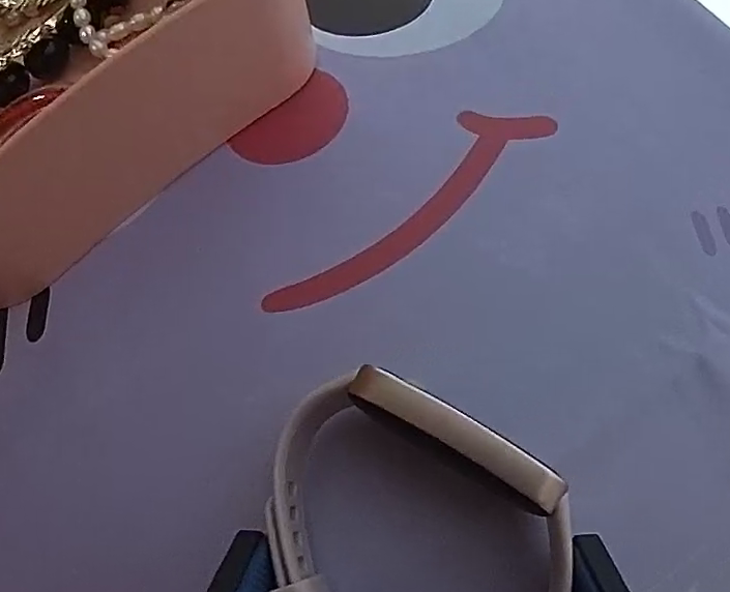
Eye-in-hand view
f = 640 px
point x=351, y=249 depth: 0.150 metres
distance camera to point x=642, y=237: 0.143 metres
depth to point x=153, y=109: 0.140 metres
